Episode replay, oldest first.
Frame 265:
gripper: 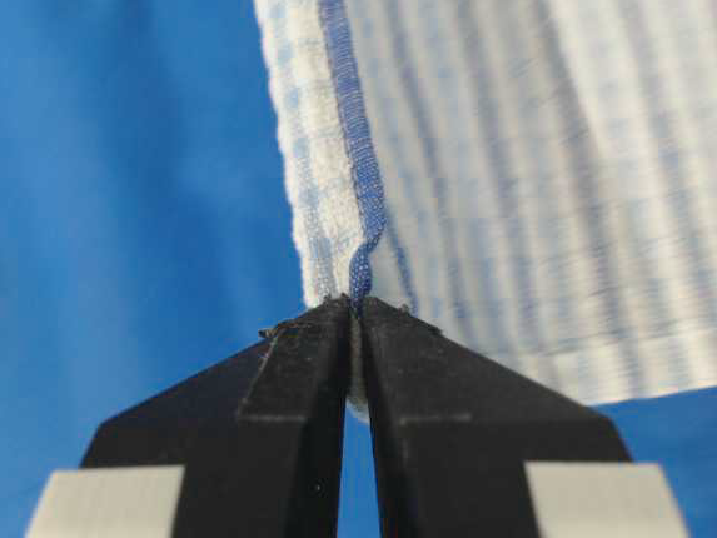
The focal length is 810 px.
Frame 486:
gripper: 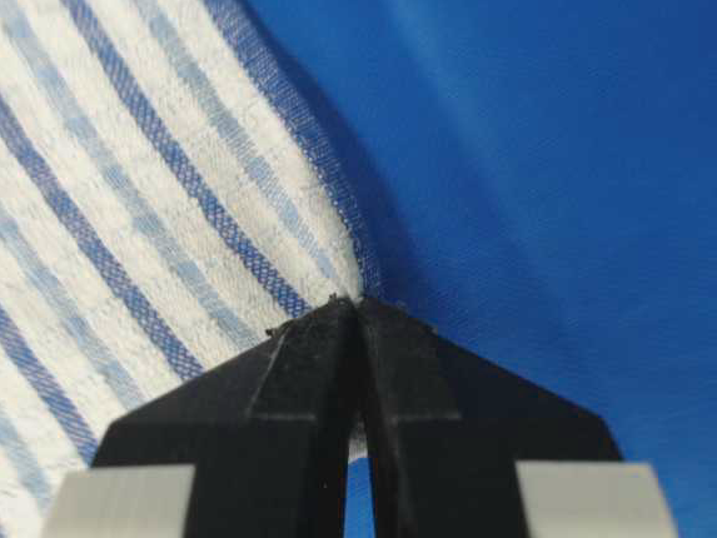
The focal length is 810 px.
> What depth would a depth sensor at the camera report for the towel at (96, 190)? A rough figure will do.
It's about 18 cm away.
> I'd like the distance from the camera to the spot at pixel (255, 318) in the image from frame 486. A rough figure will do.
I'd say 18 cm.
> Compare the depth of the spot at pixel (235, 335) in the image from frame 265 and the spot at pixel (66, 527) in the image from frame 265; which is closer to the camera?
The spot at pixel (66, 527) in the image from frame 265 is closer to the camera.
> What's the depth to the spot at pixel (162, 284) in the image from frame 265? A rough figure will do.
That's 27 cm.
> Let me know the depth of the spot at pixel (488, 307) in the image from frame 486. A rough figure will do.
Somewhere near 18 cm.
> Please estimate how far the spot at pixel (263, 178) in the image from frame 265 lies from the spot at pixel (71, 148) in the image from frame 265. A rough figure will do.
Close to 7 cm.
